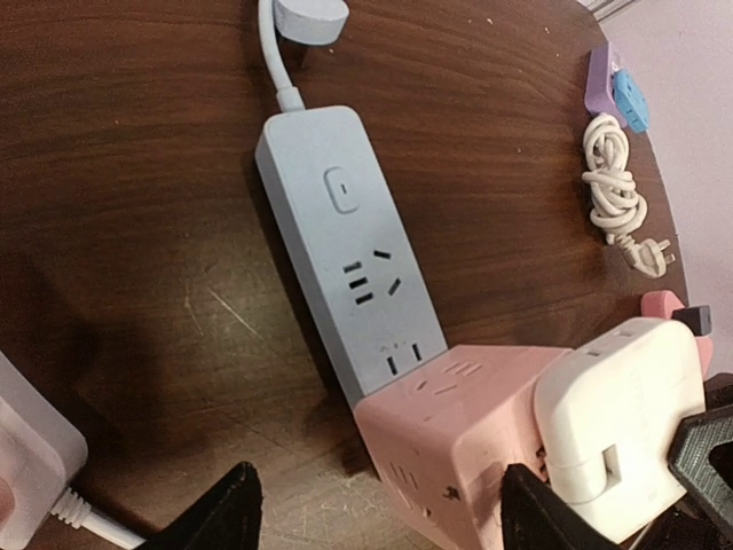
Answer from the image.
What depth would a depth sensor at the camera report for the white power strip at (x=360, y=277)? -> Roughly 6in from the viewpoint.
How wide do my fingers need to spread to hold the white power strip at (x=360, y=277)? -> roughly 2in
Let me know the depth of the plug at (x=306, y=22). -> 6in, roughly.
